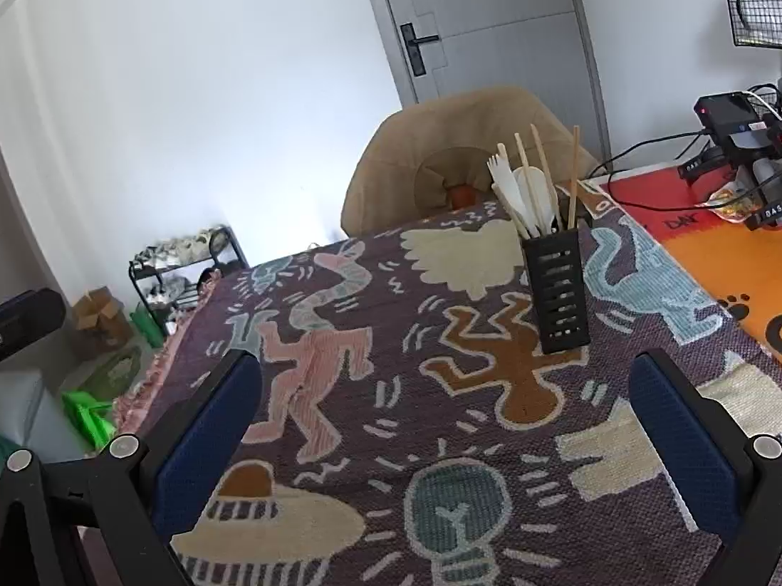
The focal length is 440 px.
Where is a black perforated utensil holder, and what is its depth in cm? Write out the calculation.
Location: (553, 255)
Edges: (532, 296), (583, 287)
Size in pixels = √((583 − 532)² + (296 − 287)²) = 52 px
Real size ≈ 4.4 cm
Distance = focal length × real size ÷ size in pixels = 440 × 4.4 ÷ 52 = 37.2 cm
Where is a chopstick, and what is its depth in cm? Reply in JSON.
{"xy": [553, 191], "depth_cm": 37.1}
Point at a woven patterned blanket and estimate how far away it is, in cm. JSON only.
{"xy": [434, 487], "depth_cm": 28.1}
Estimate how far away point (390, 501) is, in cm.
27.8
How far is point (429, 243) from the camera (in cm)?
65.5
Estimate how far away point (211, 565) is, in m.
0.231
